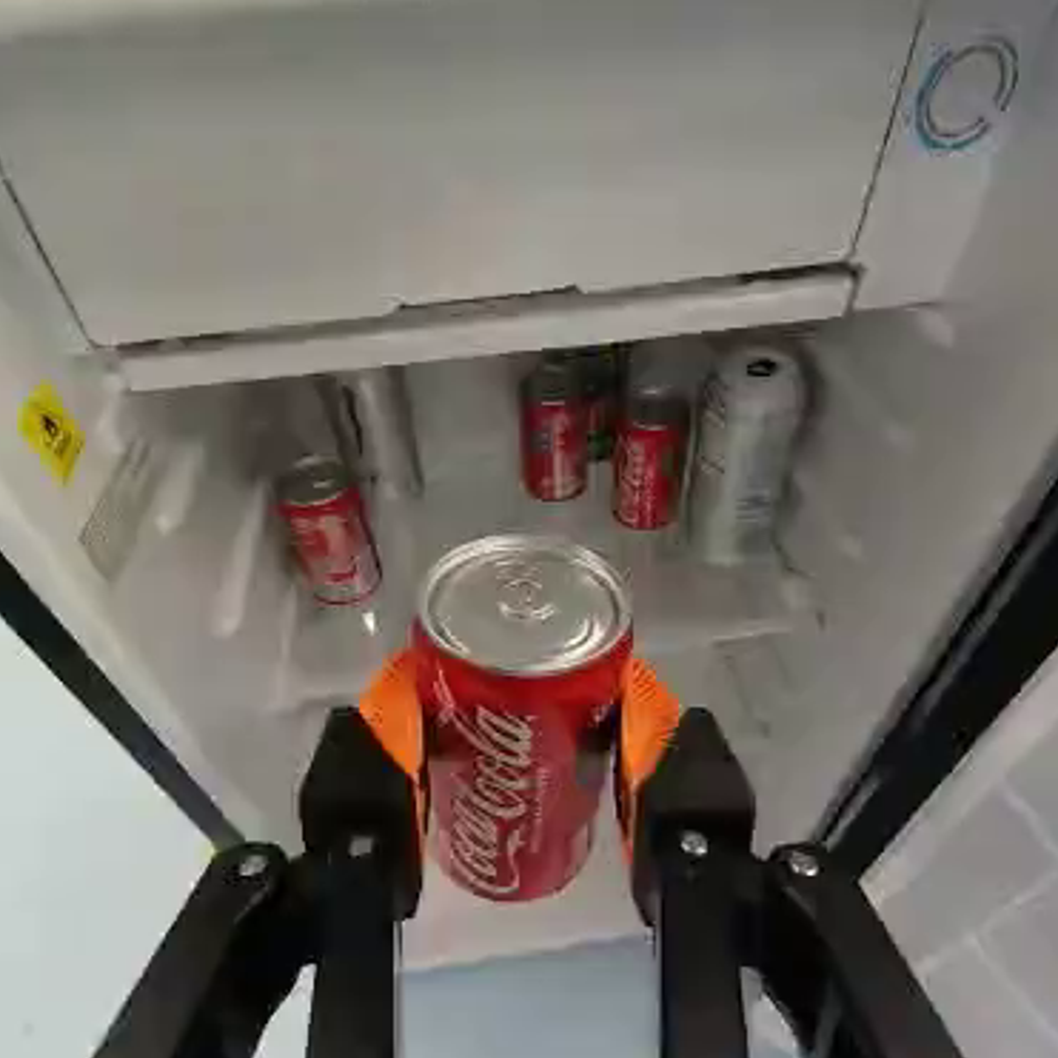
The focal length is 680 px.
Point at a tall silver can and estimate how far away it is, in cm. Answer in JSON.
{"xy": [754, 400], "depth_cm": 42.8}
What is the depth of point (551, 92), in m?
0.237
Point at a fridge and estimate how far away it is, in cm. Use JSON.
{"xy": [1045, 181], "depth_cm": 25.9}
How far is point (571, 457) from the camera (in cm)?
56.1
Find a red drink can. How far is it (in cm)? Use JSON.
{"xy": [526, 631], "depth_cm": 12.8}
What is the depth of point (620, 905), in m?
0.712
